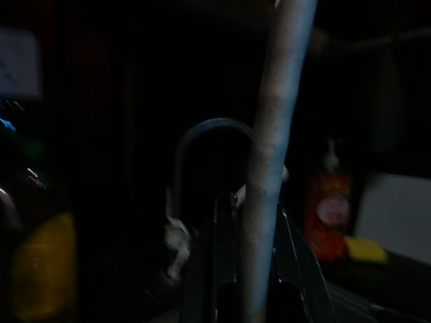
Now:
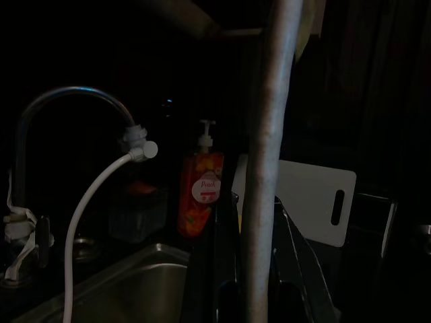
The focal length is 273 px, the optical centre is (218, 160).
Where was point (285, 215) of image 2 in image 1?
on the gripper
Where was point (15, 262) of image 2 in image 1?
[173, 262]
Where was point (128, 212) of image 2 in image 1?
hidden
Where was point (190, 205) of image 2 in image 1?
[315, 225]
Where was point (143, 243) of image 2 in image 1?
hidden
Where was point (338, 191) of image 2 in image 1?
out of view
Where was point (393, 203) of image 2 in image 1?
out of view
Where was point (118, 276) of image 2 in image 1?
hidden
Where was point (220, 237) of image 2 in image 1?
on the gripper
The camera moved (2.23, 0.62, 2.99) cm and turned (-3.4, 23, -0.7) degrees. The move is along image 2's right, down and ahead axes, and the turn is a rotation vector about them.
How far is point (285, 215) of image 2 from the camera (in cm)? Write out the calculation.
In image 1: it moves with the camera, so can't triangulate
Depth ≈ 8.1 cm
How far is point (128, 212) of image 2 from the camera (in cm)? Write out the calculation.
In image 1: hidden, so can't triangulate
Depth ≈ 54.8 cm
